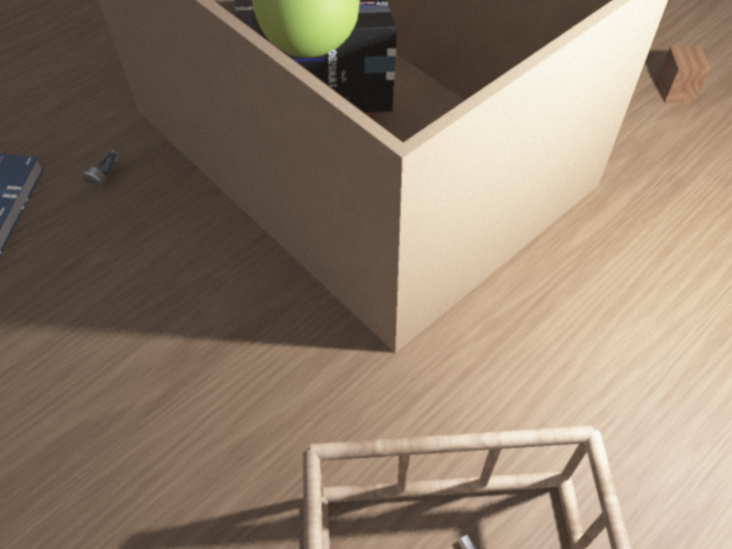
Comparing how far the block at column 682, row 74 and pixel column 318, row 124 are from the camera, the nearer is pixel column 318, row 124.
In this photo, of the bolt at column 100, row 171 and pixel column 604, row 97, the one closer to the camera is pixel column 604, row 97.
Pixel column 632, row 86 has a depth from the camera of 56.7 cm.
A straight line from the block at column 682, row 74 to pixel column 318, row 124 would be 43.5 cm long.
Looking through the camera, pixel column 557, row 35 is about 59.1 cm away.
